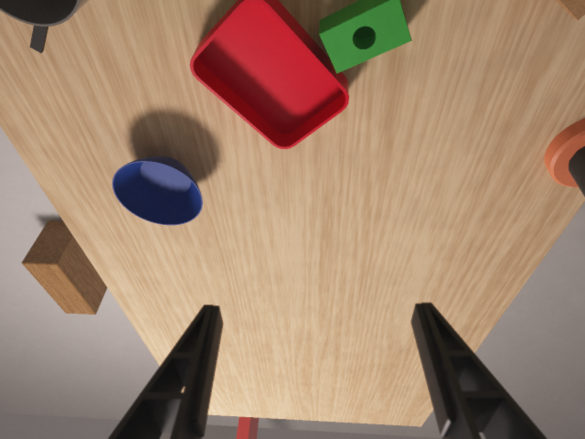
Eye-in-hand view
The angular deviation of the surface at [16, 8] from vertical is 0°.
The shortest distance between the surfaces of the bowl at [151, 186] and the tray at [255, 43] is 100 mm.
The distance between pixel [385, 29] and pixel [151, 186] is 345 mm.
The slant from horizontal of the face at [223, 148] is 0°.
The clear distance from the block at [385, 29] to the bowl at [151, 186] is 206 mm.
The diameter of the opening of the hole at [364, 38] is 20 mm.
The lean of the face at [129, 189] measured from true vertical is 31°.
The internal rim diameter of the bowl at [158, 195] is 106 mm.
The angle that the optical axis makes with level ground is 42°.
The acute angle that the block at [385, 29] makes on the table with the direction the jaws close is 25°.
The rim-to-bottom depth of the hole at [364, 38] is 21 mm.
